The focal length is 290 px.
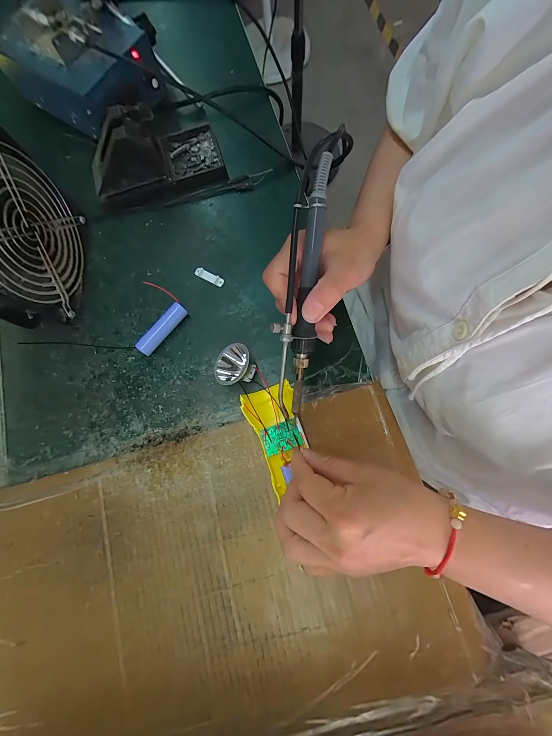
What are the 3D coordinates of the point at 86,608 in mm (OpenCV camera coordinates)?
(-168, 214, 257)

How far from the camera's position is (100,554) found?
267 millimetres

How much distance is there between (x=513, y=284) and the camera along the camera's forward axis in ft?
0.543

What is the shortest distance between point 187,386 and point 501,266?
0.916ft

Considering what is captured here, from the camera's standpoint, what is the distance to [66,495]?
0.277 m

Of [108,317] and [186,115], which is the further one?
[186,115]

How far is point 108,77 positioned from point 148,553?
1.548 feet

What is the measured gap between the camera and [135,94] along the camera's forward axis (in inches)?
12.72

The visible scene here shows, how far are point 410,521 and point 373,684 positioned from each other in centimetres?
17.2

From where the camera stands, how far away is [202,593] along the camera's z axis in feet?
0.848

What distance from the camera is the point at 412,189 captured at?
0.754 feet

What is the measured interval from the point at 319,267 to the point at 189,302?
0.536 ft

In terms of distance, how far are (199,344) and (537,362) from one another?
28.1 centimetres

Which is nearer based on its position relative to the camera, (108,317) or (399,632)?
(399,632)

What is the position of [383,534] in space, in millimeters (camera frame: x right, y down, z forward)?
(66, 103, 179)

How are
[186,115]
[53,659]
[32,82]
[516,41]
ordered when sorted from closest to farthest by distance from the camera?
[516,41] < [53,659] < [32,82] < [186,115]

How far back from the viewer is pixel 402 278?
24.6 cm

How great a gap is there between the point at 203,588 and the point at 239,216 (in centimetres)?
39.3

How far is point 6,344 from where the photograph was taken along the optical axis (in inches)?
12.29

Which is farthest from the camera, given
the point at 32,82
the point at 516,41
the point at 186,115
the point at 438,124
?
the point at 186,115

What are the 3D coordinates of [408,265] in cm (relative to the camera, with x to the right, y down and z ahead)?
(10.8, -8.3, 23.4)

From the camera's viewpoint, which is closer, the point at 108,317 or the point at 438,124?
the point at 438,124

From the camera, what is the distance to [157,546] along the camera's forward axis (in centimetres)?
26.8
